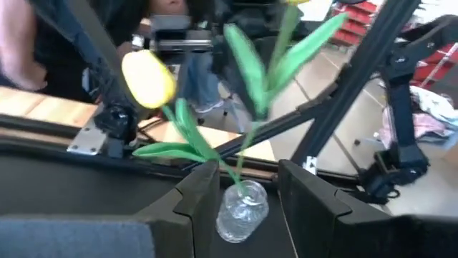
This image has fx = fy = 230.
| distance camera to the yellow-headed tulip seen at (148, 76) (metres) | 0.192 |
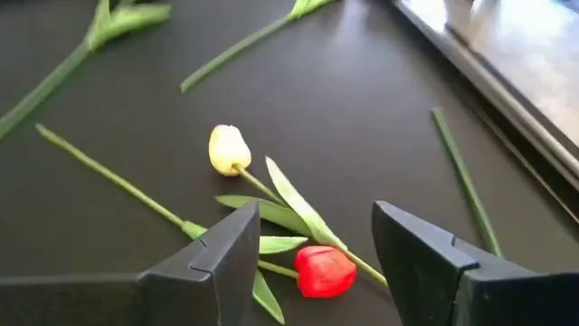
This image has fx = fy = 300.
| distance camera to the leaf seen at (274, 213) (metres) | 0.246 |
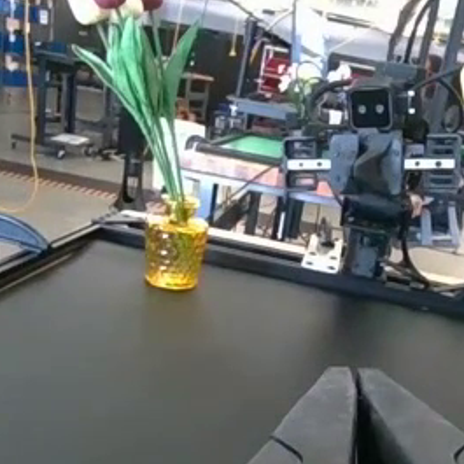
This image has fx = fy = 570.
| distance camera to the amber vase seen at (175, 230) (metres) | 0.626 |
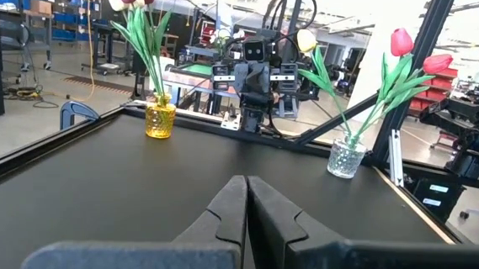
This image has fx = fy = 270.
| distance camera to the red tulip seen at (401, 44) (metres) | 0.461 |
